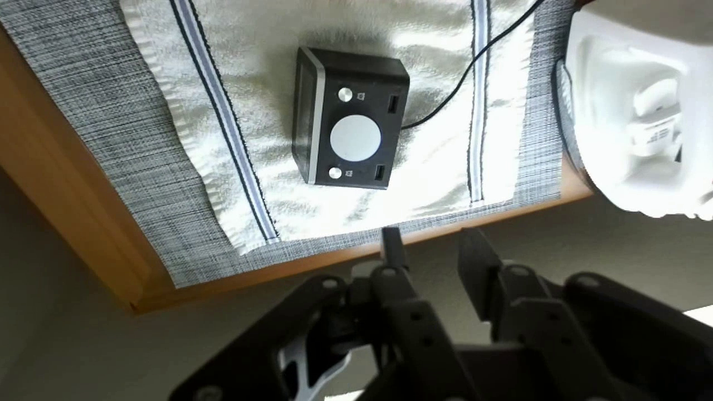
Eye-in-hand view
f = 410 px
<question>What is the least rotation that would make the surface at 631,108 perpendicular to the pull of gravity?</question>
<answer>24 degrees</answer>
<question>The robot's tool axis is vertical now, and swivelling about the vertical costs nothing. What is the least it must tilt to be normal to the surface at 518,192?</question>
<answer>0 degrees</answer>
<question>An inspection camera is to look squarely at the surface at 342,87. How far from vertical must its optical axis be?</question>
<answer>3 degrees</answer>
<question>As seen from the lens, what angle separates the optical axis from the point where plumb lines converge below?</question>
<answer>34 degrees</answer>
